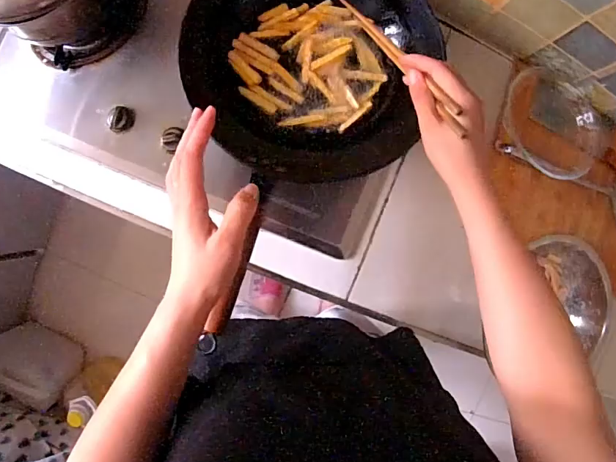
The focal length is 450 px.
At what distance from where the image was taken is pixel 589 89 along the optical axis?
654 millimetres

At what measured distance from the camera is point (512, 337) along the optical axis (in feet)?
1.201

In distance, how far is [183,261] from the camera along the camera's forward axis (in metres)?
0.357

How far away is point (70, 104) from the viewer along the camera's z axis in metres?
0.628

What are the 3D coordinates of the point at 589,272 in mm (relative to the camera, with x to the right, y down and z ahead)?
(462, 68, 636)

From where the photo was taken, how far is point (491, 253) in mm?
387

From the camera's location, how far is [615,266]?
0.738m

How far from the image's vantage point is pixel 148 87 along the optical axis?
2.080ft

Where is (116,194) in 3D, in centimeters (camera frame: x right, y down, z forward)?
(-29.8, -5.7, 66.0)

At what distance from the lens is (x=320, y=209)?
0.690 metres

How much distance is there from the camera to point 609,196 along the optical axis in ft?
2.263

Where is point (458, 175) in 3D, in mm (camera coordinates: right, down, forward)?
(140, -52, 402)
